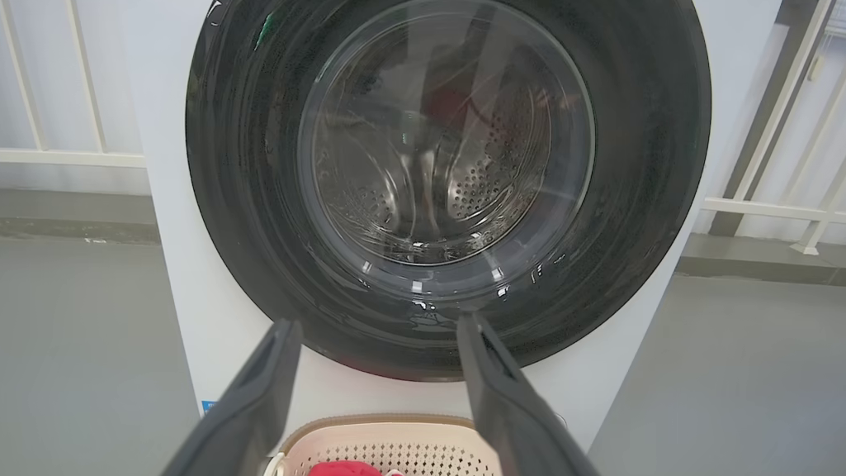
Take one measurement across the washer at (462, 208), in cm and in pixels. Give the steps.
True span ≈ 50.5 cm
Edge pixels: (155, 208), (697, 208)
Span in pixels = 697 − 155 = 542 px
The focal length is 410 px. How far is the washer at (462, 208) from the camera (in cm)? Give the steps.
Distance from the camera = focal length × true span / span in pixels = 410 × 50.5 / 542 = 38.2 cm
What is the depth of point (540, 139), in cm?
40.0
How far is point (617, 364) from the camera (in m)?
0.51
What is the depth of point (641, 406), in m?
0.74
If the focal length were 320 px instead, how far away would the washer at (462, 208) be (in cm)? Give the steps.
Distance from the camera = focal length × true span / span in pixels = 320 × 50.5 / 542 = 29.8 cm
